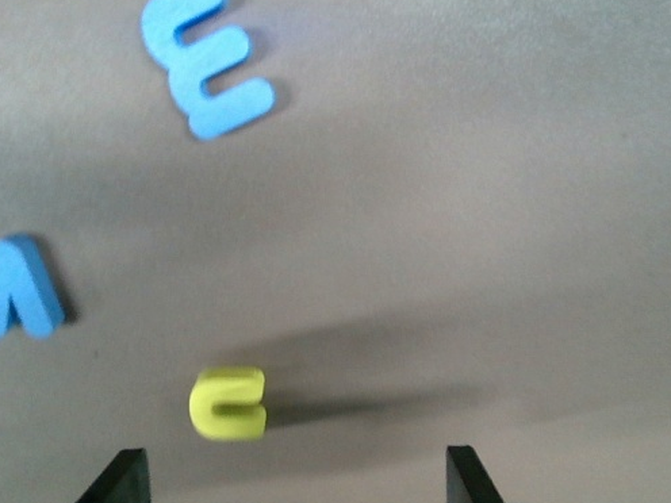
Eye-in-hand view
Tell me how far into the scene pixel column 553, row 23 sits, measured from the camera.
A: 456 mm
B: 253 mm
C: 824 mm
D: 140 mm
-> D
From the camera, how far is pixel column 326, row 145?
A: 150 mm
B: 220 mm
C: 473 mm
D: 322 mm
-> A
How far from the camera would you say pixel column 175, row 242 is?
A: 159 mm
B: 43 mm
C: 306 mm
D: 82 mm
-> A
